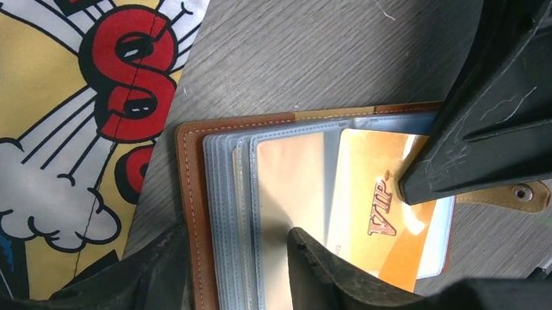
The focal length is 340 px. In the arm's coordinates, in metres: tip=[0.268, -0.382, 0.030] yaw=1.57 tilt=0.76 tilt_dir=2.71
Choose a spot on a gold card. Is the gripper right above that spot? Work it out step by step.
Gold card: pixel (379, 227)
Spot straight below the gripper: (235, 231)
Offset right in the picture ~ 0.071 m
Offset up in the picture ~ -0.004 m
Picture right, in the arm's axes = (cos(yaw), sin(yaw)) = (cos(1.57), sin(1.57)) = (0.001, 1.000)
Picture up, in the arm's axes = (-sin(yaw), cos(yaw)) = (-1.000, 0.001)
Move = offset right * picture right + offset up * picture up = 0.071 * (0.001, 1.000) + (-0.004) * (-1.000, 0.001) = (0.004, 0.071) m
New position = tip + move = (0.268, -0.382) + (0.004, 0.071) = (0.272, -0.311) m
Length of the move = sqrt(0.004**2 + 0.071**2) = 0.071 m
Lined up (within 0.02 m)? 0.071 >= 0.02, so no
